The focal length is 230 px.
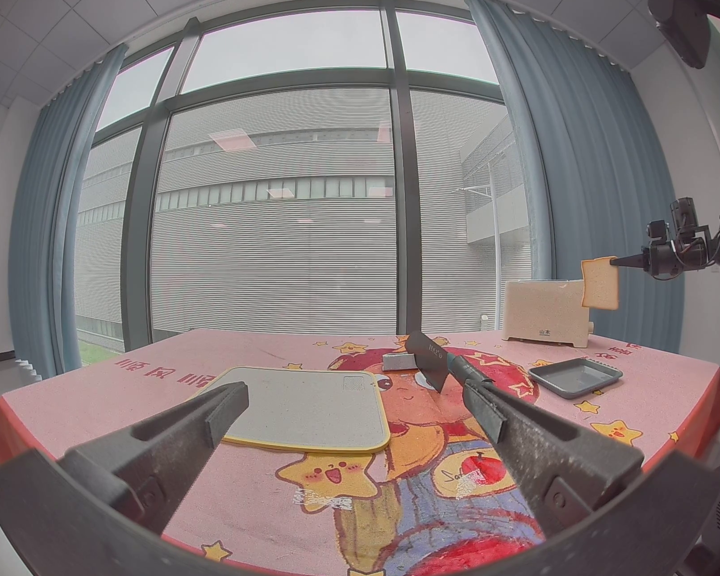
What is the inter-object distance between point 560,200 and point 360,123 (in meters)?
1.03

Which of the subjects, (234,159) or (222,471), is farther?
(234,159)

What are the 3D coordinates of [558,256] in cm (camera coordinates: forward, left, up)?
(82.2, -86.0, 12.0)

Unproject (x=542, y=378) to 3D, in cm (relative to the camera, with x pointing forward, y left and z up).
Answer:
(30.6, -29.1, -14.8)

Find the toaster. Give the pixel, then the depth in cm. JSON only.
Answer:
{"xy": [547, 314], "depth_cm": 49.2}

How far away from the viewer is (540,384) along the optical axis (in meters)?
0.31

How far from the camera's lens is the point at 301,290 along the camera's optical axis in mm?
1091

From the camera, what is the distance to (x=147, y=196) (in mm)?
975

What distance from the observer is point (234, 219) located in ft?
3.48

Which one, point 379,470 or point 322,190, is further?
point 322,190

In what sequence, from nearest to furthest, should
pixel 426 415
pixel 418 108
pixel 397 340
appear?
pixel 426 415, pixel 397 340, pixel 418 108

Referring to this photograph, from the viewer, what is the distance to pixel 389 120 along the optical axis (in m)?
1.05

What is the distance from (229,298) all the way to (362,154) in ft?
3.28

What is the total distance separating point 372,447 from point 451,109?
1504 mm

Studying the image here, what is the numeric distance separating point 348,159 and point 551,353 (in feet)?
3.68

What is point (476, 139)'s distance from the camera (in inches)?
41.15

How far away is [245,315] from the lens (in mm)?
1090

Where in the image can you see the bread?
[599,281]

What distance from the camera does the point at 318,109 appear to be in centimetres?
103.2
